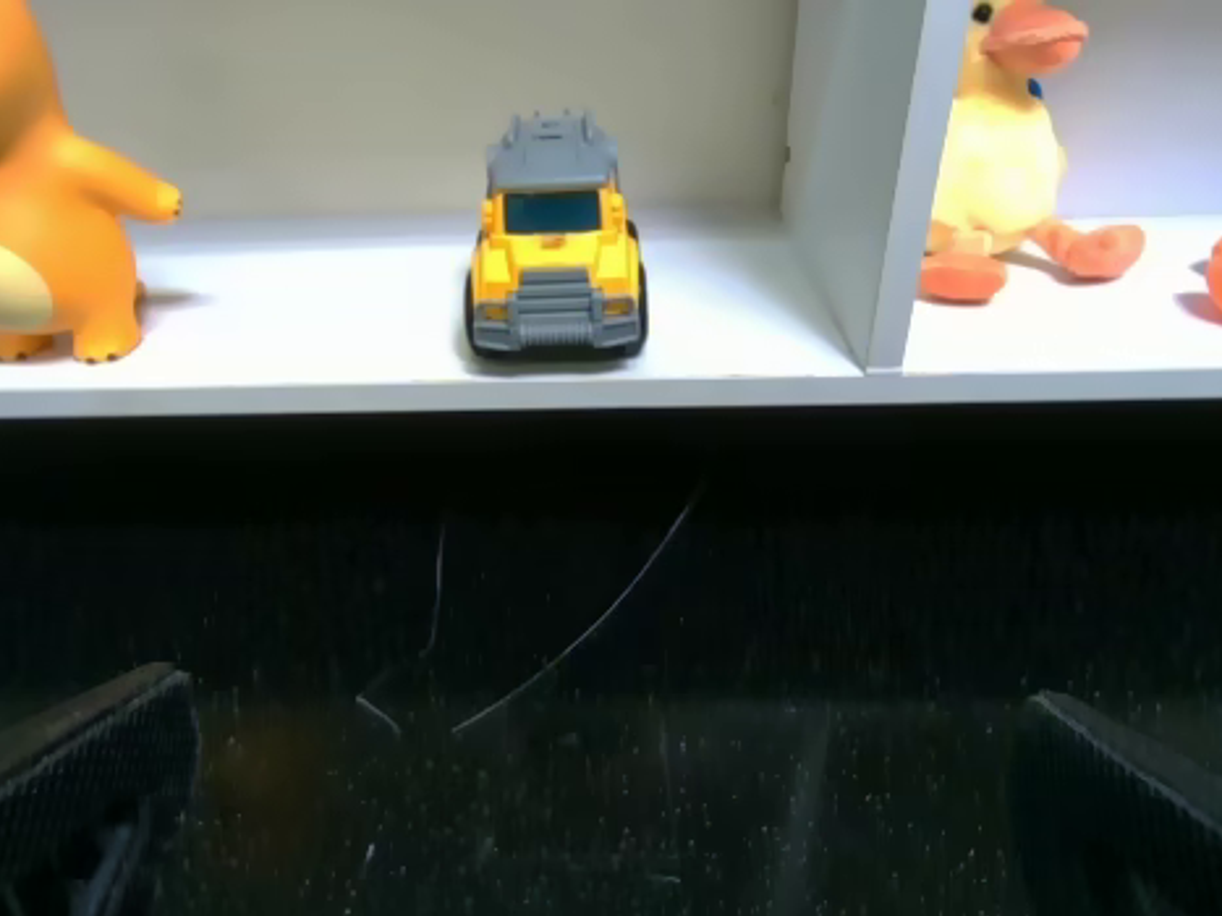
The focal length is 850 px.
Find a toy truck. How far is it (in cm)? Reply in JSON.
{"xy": [556, 286], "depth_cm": 27.5}
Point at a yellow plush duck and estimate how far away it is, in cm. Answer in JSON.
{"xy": [1003, 155], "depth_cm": 32.8}
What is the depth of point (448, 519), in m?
0.39
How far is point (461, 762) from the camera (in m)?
0.28
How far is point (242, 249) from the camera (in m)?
0.42
